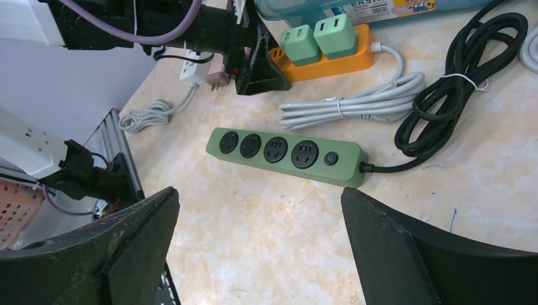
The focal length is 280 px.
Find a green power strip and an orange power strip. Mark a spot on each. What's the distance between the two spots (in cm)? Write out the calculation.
Green power strip: pixel (321, 160), depth ≈ 31.5 cm
Orange power strip: pixel (359, 61), depth ≈ 34.9 cm
Difference across the image ≈ 13.6 cm
Depth difference = 34.9 - 31.5 = 3.4 cm
Total distance = √(difference across the image² + depth difference²) = √(13.6² + 3.4²) = 14.0 cm
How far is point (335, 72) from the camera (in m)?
0.38
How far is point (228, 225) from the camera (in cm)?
39.6
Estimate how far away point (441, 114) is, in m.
0.25
